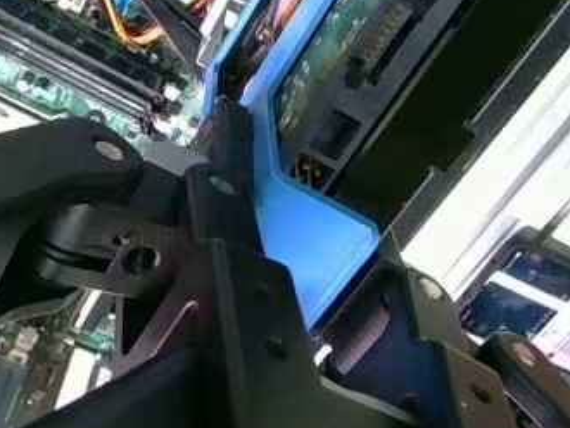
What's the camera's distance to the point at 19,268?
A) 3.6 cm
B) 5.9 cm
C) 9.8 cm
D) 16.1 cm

C

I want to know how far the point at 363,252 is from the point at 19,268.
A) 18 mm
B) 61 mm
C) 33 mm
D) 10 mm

B

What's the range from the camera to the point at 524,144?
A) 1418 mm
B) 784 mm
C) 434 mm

C

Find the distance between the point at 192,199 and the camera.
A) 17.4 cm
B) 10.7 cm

B

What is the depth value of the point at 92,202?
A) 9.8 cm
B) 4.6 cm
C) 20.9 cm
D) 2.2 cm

A

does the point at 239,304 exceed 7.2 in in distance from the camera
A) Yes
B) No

B

